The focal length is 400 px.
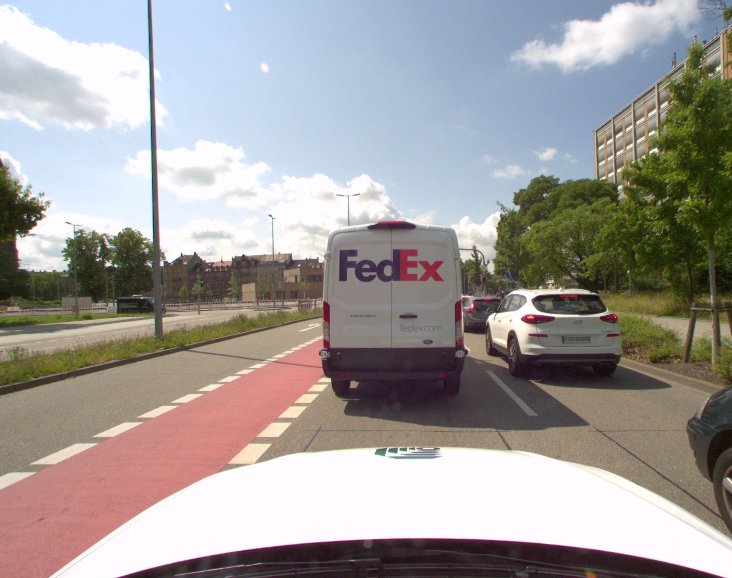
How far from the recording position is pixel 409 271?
5.43m

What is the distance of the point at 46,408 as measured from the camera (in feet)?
19.6

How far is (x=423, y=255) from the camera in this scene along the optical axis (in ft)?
18.0

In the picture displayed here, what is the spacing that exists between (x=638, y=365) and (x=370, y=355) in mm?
5859

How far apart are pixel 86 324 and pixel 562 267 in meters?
33.6

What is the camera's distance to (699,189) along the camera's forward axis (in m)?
6.83

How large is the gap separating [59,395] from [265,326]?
1207 centimetres

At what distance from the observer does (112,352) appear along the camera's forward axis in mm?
10006

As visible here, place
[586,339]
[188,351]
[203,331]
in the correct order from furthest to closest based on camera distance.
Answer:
[203,331] > [188,351] > [586,339]

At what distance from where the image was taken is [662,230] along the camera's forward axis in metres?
7.16

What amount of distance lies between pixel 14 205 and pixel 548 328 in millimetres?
33020

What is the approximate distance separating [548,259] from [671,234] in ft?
80.9

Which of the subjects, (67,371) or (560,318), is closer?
(560,318)

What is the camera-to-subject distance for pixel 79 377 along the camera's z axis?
27.1 ft

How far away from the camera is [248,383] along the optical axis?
739 cm

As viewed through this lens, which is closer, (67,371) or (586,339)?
(586,339)

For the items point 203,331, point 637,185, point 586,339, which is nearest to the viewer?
point 586,339

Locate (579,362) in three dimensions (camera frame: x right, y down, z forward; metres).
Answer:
(3.78, 1.28, 6.72)

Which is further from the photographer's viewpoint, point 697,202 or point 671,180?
point 697,202

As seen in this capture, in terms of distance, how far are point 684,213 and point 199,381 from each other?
887 cm

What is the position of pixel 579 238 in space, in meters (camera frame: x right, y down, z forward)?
(17.39, -4.03, 31.07)

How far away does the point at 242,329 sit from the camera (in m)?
16.9

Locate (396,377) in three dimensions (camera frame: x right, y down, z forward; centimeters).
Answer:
(42, 115, 524)
